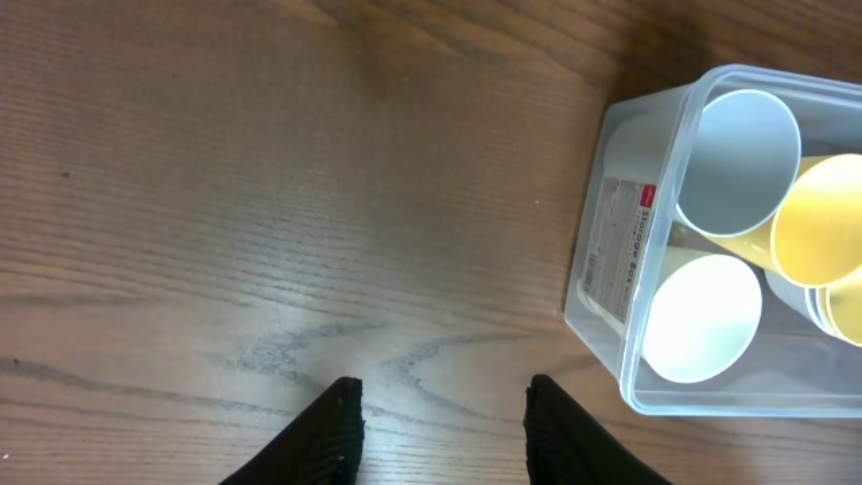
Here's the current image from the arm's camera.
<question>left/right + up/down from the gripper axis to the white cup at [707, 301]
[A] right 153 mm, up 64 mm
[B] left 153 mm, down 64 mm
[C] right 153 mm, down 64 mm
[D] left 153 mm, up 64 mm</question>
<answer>[C]</answer>
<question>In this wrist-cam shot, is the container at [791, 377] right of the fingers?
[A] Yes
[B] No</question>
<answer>[A]</answer>
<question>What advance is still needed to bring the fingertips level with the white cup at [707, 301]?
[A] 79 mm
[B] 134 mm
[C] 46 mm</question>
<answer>[B]</answer>
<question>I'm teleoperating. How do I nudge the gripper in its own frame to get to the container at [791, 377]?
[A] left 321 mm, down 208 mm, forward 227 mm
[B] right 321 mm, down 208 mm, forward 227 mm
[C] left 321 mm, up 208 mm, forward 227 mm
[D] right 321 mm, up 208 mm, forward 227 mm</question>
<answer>[B]</answer>
